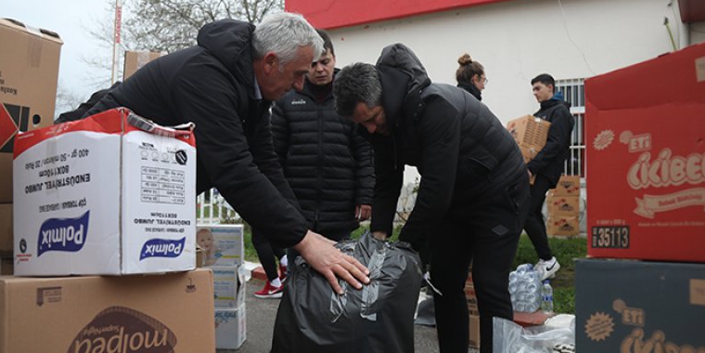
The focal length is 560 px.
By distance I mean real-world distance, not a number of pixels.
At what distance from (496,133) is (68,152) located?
67.9 inches

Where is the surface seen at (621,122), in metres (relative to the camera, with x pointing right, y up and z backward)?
(0.59, 0.12, -1.21)

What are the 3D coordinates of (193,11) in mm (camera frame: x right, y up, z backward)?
(-4632, 4798, -16212)

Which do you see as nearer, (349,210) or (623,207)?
(623,207)

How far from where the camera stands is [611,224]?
1.22 m

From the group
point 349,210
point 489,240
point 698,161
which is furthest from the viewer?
point 349,210

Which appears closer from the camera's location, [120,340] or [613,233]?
[613,233]

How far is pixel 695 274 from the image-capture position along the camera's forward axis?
105cm

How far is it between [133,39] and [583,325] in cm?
1782

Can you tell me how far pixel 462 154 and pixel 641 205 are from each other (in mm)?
1273

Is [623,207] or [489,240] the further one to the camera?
[489,240]

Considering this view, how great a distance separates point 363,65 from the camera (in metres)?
2.31

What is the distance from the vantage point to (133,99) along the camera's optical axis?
2153mm

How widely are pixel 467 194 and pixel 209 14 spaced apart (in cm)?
1540

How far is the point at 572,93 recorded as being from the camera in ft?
25.8

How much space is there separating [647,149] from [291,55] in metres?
1.38

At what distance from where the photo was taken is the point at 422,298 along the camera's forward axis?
4401 millimetres

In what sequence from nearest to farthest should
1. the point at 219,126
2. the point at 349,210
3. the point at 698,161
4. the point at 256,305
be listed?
the point at 698,161 < the point at 219,126 < the point at 349,210 < the point at 256,305

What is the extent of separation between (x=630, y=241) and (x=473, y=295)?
2.67 meters

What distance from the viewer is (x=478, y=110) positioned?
8.11ft

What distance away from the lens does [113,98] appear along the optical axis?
2205mm

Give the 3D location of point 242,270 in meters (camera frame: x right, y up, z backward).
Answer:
(-0.72, -0.62, -3.67)

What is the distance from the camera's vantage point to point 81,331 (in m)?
1.64
